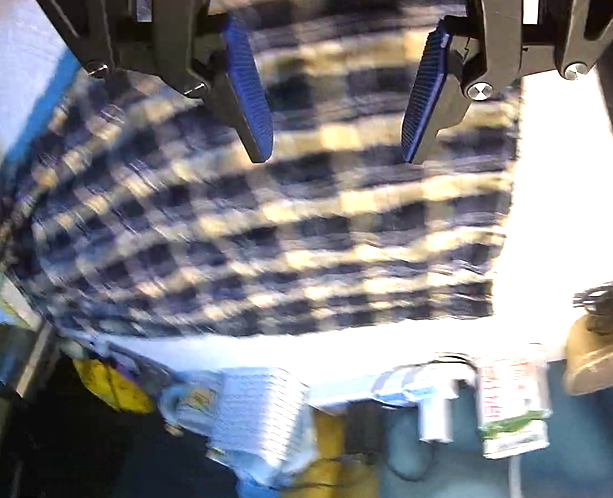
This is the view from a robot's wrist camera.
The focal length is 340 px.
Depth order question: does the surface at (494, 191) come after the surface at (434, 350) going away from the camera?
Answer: No
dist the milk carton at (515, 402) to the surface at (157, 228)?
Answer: ~37.0 cm
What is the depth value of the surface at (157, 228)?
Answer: ~22.4 cm
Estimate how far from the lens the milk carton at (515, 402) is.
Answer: ~27.4 cm
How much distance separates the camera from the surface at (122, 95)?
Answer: ~15.0 cm
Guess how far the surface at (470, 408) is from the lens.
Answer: ~35.4 cm
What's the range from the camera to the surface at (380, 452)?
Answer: ~34.6 cm
